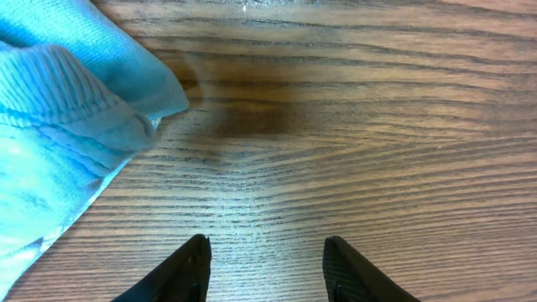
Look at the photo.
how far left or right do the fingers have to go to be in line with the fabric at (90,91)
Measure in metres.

Approximately 0.051 m to the left.

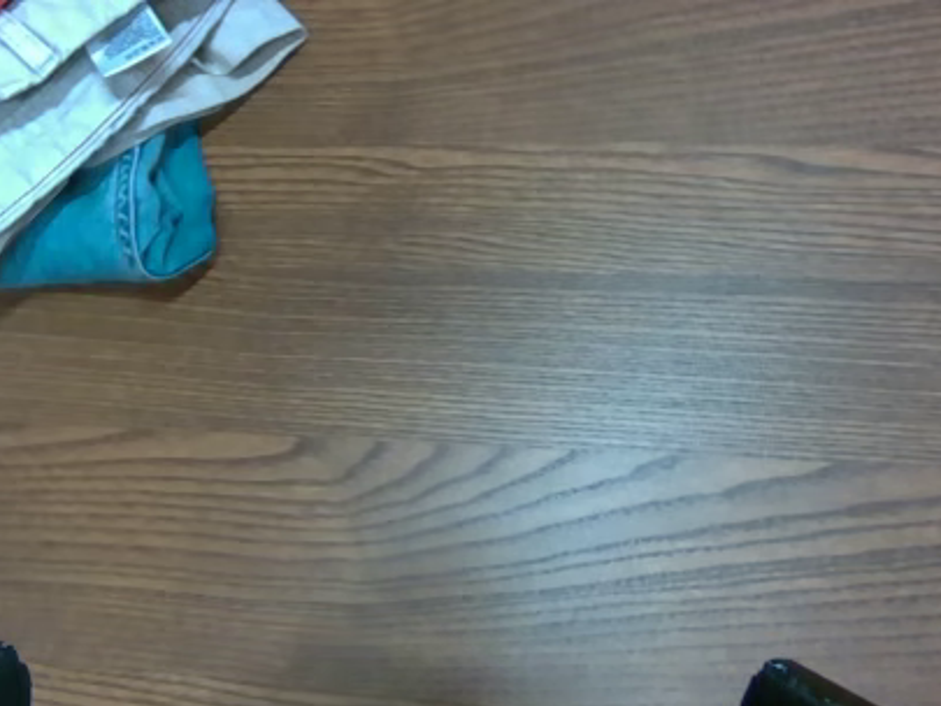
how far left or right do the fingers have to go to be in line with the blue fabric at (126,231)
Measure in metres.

Approximately 0.129 m to the left.

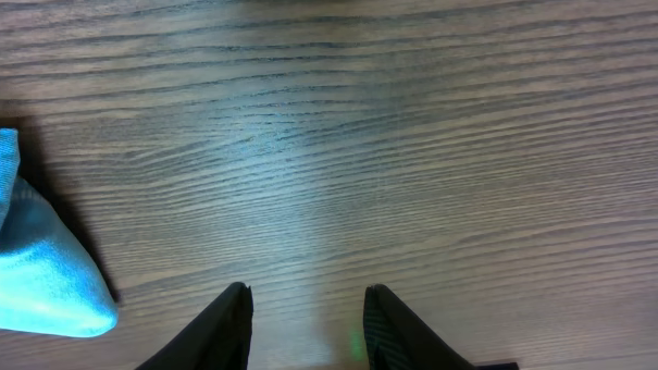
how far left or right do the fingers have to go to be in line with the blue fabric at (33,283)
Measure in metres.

Approximately 0.139 m to the left.

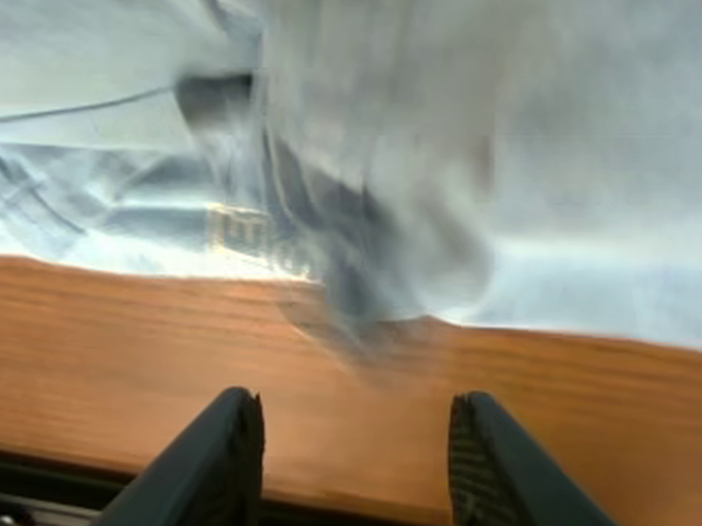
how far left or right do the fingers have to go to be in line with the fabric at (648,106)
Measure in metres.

Approximately 0.061 m to the right.

